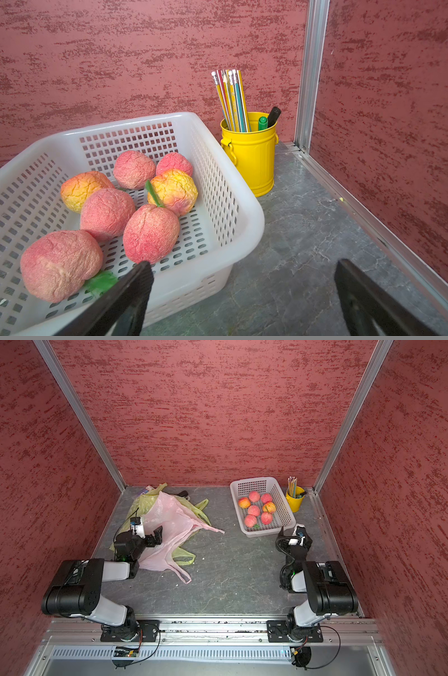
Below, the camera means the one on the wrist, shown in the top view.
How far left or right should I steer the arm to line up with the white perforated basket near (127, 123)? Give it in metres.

left 0.217

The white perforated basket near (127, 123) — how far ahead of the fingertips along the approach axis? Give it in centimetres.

28.5

